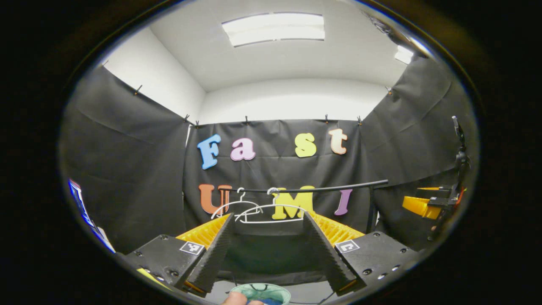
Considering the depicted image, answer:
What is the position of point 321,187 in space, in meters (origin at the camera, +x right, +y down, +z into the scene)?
(0.378, 0.269, 0.926)

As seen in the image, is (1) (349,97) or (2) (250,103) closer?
(1) (349,97)

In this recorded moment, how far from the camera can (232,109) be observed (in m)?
2.160

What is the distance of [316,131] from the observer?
1.103 m

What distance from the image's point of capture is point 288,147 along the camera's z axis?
3.560 ft

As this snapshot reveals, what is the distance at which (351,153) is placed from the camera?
3.087 feet

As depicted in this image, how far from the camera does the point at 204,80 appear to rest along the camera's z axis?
2177mm

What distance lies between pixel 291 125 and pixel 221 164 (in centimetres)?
72.7

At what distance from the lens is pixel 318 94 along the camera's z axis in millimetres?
1821

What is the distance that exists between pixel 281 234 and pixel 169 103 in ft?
7.935

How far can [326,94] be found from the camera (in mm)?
1766

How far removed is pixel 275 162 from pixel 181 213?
933 millimetres

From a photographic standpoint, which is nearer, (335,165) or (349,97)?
(335,165)

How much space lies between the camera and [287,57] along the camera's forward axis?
1657 millimetres

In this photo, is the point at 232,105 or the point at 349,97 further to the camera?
the point at 232,105

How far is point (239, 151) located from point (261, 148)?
18.9cm

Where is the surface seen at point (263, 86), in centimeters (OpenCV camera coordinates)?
(-12.2, -145.5, 222.2)
